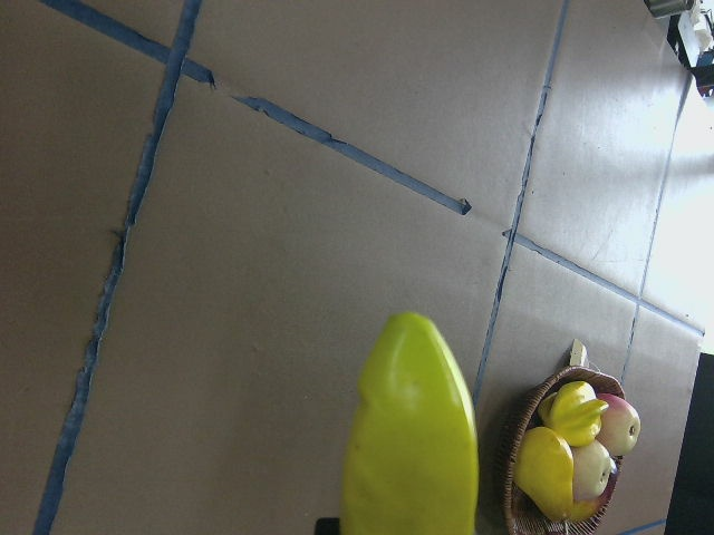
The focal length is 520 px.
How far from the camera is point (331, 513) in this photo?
1.436ft

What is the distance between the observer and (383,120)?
0.431m

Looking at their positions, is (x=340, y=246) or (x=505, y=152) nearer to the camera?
(x=340, y=246)

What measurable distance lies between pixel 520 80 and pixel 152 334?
0.452 meters

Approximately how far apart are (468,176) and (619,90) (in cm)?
35.9

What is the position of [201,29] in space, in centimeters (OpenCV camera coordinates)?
(-9.7, -14.9, 32.1)

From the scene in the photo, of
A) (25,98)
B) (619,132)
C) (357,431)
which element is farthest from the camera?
(619,132)

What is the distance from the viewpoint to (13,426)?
0.909 ft

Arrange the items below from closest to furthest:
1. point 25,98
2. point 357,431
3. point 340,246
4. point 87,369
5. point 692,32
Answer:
point 357,431
point 25,98
point 87,369
point 340,246
point 692,32

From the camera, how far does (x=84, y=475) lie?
0.304 meters

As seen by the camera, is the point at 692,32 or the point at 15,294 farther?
the point at 692,32

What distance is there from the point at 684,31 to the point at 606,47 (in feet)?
1.797

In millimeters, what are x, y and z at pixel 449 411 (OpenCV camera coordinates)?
(30, 47, 172)

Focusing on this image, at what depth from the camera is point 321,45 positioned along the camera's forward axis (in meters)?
0.382

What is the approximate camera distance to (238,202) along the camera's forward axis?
0.351m

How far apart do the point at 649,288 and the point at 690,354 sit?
30.7cm

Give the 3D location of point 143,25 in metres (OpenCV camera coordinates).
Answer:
(-0.124, -0.142, 0.299)

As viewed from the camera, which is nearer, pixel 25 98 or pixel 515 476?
pixel 25 98

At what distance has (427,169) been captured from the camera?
47.2 centimetres

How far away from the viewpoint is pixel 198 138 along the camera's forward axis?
327mm

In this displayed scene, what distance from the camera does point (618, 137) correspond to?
72.8 centimetres

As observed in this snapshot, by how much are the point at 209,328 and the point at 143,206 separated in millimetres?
90

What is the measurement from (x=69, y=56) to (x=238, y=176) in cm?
11.5
